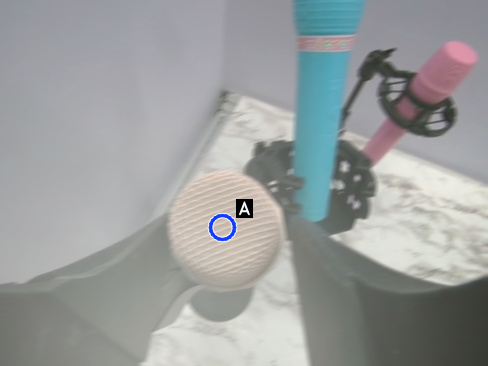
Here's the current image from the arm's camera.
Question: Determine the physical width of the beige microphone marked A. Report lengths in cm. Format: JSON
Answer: {"result_cm": 4.9}

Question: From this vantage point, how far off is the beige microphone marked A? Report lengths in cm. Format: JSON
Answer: {"result_cm": 13.1}

